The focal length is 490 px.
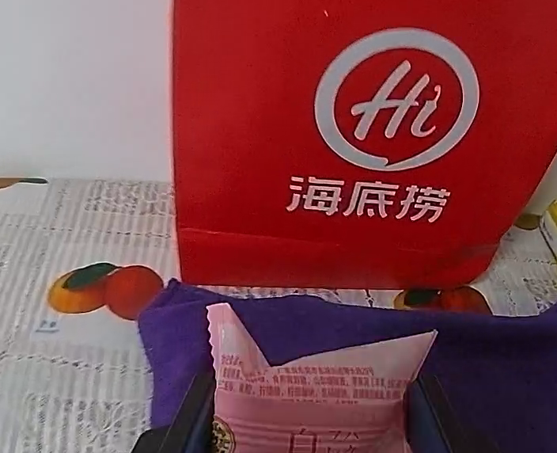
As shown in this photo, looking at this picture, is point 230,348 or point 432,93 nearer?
point 230,348

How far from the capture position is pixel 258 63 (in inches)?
8.59

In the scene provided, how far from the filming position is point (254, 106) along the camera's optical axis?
23.5cm

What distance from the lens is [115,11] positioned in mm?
307

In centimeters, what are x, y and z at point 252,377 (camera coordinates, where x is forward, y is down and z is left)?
(10.1, 3.2, 0.6)

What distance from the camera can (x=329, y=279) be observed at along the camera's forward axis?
0.329m

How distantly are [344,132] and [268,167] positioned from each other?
4.6 centimetres

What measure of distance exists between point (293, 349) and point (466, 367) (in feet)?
0.387

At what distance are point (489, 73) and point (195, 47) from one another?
0.143 metres

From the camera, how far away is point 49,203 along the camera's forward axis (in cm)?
37.3

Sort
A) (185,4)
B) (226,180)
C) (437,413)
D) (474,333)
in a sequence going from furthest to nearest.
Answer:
(474,333), (226,180), (185,4), (437,413)

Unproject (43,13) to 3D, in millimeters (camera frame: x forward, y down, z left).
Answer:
(300, -156, 172)

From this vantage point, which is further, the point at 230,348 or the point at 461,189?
the point at 461,189

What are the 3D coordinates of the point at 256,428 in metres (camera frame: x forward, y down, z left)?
(0.097, 0.043, 0.005)

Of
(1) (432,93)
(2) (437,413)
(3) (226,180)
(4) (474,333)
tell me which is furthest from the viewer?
(4) (474,333)

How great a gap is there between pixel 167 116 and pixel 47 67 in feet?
0.347

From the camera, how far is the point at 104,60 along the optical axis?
1.093 ft

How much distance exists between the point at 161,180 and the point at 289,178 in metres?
0.179

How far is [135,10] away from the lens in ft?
1.010

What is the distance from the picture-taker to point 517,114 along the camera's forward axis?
238mm

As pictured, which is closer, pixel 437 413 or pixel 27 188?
pixel 437 413

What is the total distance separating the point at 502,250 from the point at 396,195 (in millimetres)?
187

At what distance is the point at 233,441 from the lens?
0.096 m
